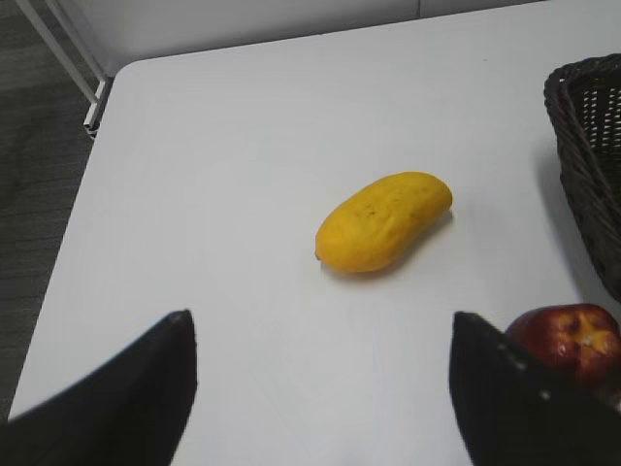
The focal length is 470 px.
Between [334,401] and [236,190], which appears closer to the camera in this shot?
[334,401]

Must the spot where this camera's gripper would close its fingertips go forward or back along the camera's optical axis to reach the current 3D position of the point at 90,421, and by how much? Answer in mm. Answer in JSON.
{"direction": "back", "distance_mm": 48}

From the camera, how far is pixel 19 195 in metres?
1.523

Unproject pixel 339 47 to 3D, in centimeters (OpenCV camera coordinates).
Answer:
(3.0, -20.3, 56.5)

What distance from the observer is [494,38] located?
530 millimetres

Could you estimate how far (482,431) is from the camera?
99 mm

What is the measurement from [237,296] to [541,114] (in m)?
0.335

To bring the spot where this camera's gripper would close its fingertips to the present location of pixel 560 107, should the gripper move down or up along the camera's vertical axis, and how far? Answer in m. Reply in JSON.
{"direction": "up", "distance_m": 0.113}

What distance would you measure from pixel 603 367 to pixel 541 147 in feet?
0.768

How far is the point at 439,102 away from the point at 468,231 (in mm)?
156

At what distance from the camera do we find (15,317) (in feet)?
4.213

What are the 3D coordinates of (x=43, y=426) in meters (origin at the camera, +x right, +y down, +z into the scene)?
(-0.040, 0.030, 0.070)

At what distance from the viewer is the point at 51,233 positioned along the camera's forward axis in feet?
4.658

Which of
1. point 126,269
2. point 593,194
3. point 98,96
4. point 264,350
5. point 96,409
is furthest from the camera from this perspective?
point 98,96

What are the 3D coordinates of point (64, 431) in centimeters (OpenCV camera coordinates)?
(-3.6, 3.0, 6.9)

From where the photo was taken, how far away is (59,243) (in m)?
1.395

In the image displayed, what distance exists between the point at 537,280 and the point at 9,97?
2014mm

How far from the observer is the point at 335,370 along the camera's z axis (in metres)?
0.362

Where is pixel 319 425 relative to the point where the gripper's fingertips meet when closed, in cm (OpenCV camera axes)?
(0.2, 11.6, 22.3)

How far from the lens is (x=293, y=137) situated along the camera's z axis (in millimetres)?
499

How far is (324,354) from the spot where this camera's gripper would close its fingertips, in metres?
0.261

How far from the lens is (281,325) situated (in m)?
0.389

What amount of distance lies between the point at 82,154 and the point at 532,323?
1.584m

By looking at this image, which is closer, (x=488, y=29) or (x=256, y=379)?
(x=256, y=379)

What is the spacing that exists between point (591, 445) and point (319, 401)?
307 mm

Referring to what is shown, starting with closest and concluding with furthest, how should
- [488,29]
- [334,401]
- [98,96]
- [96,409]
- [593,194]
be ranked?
[96,409], [593,194], [334,401], [488,29], [98,96]
